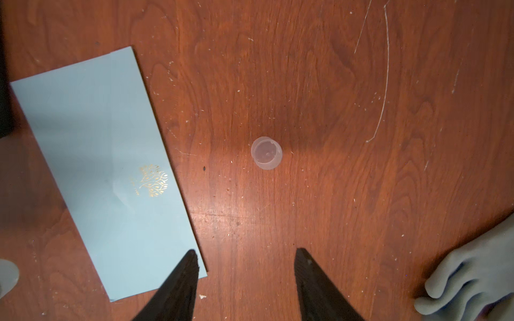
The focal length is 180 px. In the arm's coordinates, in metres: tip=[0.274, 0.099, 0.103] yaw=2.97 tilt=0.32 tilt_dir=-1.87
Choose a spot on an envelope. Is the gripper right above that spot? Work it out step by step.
Envelope: pixel (97, 166)
Going straight down, the gripper lands at: (240, 194)
Offset right in the image ≈ -0.137 m
Offset up in the image ≈ 0.029 m
Image right, in the arm's axes = (cos(yaw), sin(yaw)) = (cos(2.97), sin(2.97)) = (-0.985, 0.171)
Image up, in the arm's axes = (-sin(yaw), cos(yaw)) = (-0.171, -0.985)
Move = offset right × image right + offset up × image up = -0.137 × (-0.985, 0.171) + 0.029 × (-0.171, -0.985) = (0.130, -0.052) m
New position = tip + move = (0.274, 0.099) + (0.130, -0.052) = (0.404, 0.047) m
Length of the move = √(0.130² + (-0.052)²) = 0.140 m
Lined up (within 0.02 m)? 0.140 ≥ 0.02, so no
